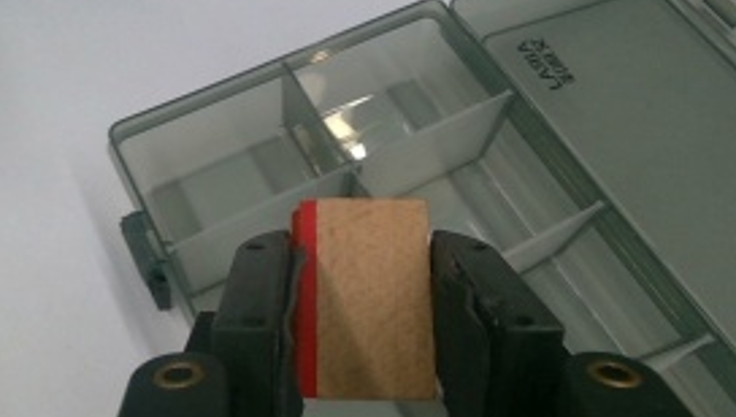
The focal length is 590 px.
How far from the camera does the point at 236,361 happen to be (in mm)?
67

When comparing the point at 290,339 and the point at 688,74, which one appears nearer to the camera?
the point at 290,339

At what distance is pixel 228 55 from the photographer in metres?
0.255

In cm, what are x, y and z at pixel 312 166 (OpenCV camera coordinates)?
(-2.2, -1.6, 22.9)

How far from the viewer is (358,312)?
3.36 inches

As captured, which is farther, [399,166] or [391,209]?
[399,166]

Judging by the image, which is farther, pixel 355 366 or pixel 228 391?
pixel 355 366

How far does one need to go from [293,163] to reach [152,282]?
78 millimetres

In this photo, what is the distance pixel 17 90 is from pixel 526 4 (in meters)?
0.216

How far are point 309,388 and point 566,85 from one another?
205mm

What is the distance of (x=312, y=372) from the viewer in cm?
8.3

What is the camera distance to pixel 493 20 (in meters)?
0.250

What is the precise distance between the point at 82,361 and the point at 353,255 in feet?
0.482

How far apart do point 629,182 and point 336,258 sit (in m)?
0.185

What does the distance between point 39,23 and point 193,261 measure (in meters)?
0.153

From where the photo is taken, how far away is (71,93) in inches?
9.35

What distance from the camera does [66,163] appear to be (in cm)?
22.2

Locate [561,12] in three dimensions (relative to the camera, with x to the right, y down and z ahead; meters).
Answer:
(0.082, -0.084, 0.268)

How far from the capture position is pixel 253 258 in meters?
0.088

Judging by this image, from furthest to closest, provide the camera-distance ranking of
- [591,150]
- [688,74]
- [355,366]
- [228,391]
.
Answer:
1. [688,74]
2. [591,150]
3. [355,366]
4. [228,391]

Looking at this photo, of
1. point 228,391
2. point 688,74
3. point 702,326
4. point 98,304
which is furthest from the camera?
point 688,74

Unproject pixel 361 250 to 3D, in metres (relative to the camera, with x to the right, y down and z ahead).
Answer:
(-0.001, 0.006, 0.087)

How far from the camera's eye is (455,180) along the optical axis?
23.7 centimetres
